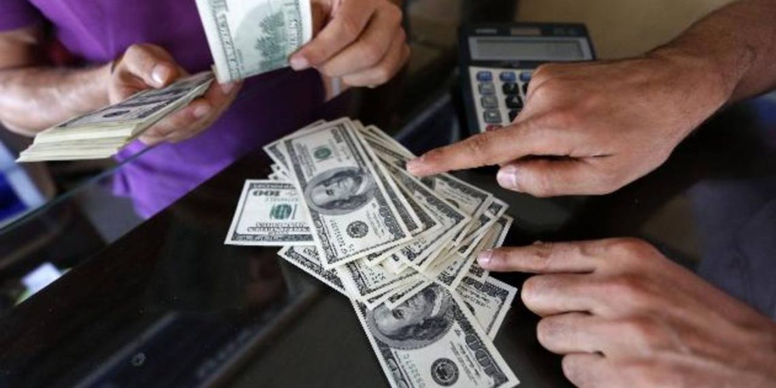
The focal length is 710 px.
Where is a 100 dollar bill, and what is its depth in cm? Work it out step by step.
Location: (342, 195)
Opposite edges: (311, 131), (372, 252)
Apparent span = sqrt((372 - 311)^2 + (252 - 131)^2) = 136 px
Actual span ≈ 11.7 cm
Distance = focal length * actual span / apparent span = 710 * 11.7 / 136 = 61.1 cm
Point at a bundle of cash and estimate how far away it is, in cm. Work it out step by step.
Location: (114, 122)
Opposite edges: (18, 160), (211, 81)
Apparent span = sqrt((211 - 18)^2 + (160 - 81)^2) = 209 px
Actual span ≈ 16.2 cm
Distance = focal length * actual span / apparent span = 710 * 16.2 / 209 = 55.0 cm
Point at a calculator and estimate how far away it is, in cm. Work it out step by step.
Location: (510, 65)
Opposite edges: (464, 99), (583, 25)
Apparent span = sqrt((583 - 464)^2 + (99 - 25)^2) = 140 px
Actual span ≈ 14.4 cm
Distance = focal length * actual span / apparent span = 710 * 14.4 / 140 = 73.0 cm
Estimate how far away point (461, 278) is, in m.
0.551
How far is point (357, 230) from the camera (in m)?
0.585
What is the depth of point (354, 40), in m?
0.655
